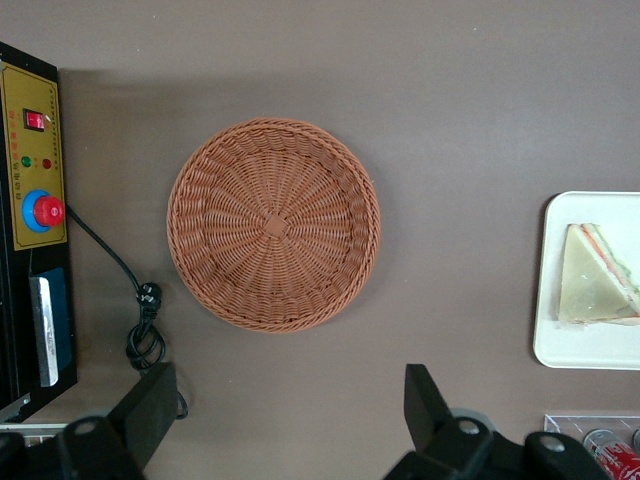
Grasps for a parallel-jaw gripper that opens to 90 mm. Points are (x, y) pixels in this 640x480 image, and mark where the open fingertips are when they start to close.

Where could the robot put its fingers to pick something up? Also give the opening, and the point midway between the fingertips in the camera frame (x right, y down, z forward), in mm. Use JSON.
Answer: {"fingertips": [[124, 340], [171, 337]], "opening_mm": 77, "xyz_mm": [-275, 148, 607]}

